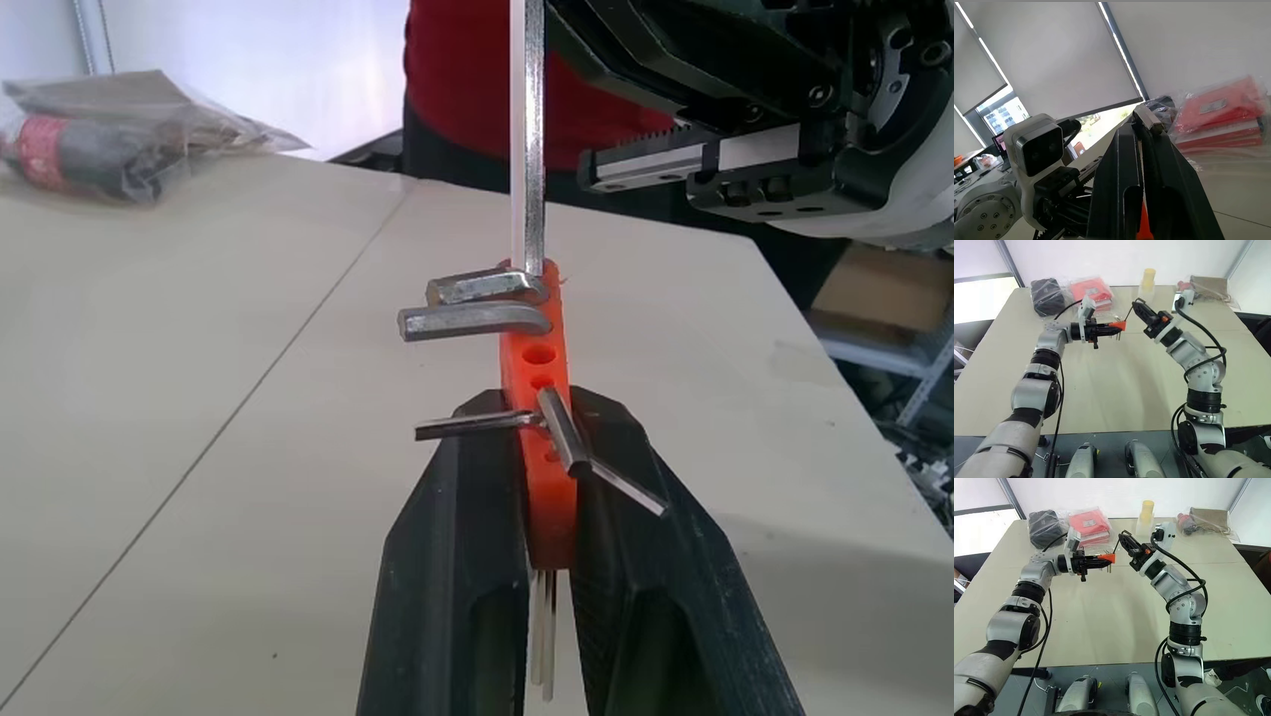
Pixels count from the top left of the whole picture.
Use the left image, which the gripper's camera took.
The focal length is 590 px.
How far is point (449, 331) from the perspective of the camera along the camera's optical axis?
0.247 ft

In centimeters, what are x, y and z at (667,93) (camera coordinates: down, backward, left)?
(-5.3, -11.6, -3.7)

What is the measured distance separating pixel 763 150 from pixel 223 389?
0.953 ft

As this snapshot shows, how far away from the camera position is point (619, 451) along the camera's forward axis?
0.074 meters

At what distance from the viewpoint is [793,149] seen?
4.67 inches

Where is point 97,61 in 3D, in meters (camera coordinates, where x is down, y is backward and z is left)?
(-0.442, -0.857, 0.561)

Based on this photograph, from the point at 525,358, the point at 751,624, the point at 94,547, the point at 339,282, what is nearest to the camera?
the point at 751,624

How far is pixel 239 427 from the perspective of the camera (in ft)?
0.995

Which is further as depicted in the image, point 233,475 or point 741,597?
point 233,475

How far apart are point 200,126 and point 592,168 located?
1.847 feet

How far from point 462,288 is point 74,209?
0.532 metres

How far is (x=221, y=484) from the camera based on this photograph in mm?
272

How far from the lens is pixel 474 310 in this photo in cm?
7.5

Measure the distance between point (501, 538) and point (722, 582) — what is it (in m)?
0.023

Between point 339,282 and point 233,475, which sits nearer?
point 233,475

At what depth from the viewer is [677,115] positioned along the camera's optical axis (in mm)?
127

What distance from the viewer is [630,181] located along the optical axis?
0.495ft
